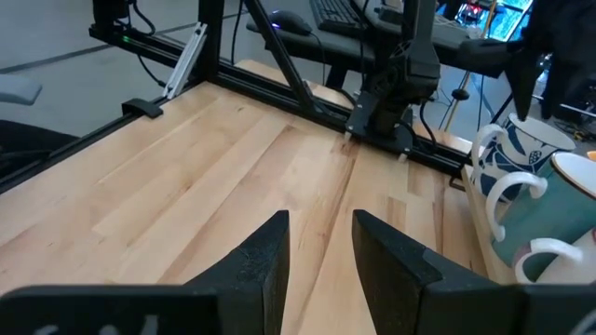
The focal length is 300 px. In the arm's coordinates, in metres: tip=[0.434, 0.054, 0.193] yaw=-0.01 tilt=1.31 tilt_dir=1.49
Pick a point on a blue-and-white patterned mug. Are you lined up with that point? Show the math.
Blue-and-white patterned mug: pixel (526, 140)
Going straight down, the gripper lands: below the image
Offset right in the image: about 0.295 m
Offset up in the image: about 0.243 m
Image right, in the arm's axes = (cos(yaw), sin(yaw)) = (cos(-0.01), sin(-0.01)) = (1.000, -0.010)
Image up, in the arm's axes = (-sin(yaw), cos(yaw)) = (0.010, 1.000)
Move = offset right * image right + offset up * image up = 0.295 * (1.000, -0.010) + 0.243 * (0.010, 1.000) = (0.297, 0.240) m
New position = tip + move = (0.434, 0.054) + (0.297, 0.240) = (0.731, 0.294) m
Length of the move = sqrt(0.297^2 + 0.240^2) = 0.382 m
Lined up (within 0.02 m)? 0.382 >= 0.02, so no
